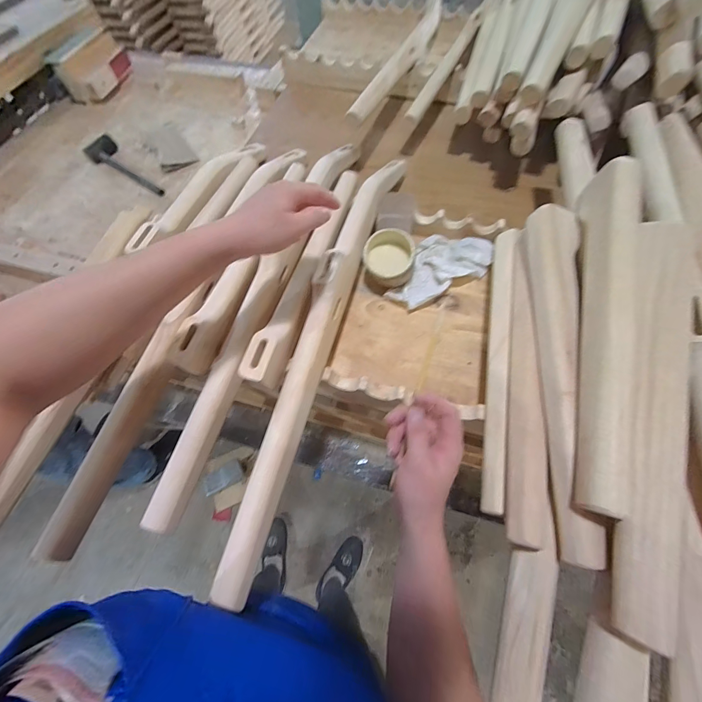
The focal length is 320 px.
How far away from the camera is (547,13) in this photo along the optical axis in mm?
580

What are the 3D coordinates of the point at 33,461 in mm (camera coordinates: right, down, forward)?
(-382, 133, 381)

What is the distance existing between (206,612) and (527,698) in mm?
268

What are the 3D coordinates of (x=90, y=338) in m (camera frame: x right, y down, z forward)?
(-0.199, -0.010, 0.242)

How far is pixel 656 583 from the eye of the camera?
237 millimetres

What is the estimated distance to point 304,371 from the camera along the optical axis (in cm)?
39.6

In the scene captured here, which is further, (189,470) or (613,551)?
(189,470)

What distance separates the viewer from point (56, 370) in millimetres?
233

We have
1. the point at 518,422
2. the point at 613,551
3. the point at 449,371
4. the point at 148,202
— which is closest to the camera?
the point at 613,551

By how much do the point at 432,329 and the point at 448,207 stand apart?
0.32 metres

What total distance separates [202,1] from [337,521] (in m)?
2.87

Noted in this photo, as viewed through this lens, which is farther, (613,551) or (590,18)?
(590,18)

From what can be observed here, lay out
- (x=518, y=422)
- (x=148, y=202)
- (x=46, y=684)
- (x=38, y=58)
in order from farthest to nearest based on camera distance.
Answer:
(x=38, y=58) → (x=148, y=202) → (x=518, y=422) → (x=46, y=684)

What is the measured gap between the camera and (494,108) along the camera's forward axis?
0.60 metres

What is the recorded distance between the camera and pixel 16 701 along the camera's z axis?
16.1 cm

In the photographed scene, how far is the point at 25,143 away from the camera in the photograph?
3.628 feet

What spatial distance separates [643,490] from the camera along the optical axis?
26.4cm

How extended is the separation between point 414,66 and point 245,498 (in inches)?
38.86

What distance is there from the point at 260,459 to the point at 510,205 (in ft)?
2.16

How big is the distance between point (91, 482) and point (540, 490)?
483 mm

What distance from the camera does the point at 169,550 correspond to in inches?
49.11

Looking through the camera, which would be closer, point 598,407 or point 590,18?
point 598,407

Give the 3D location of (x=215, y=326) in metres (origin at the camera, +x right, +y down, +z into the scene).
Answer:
(-0.181, -0.033, 0.422)
